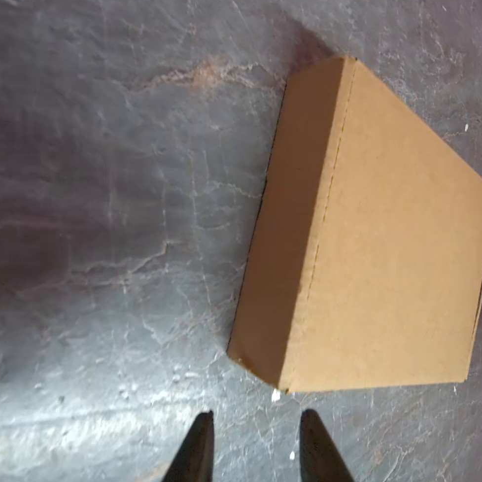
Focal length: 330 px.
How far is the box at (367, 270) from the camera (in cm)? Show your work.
Real size ≈ 13.9 cm
Endpoints: (341, 388), (404, 104)
Size in the image = √((404 - 341)² + (388 - 104)²) = 291 px
Depth = focal length · real size / size in the image = 330 · 13.9 / 291 = 15.8 cm
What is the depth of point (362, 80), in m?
0.15
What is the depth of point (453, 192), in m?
0.22
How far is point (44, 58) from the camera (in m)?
0.11
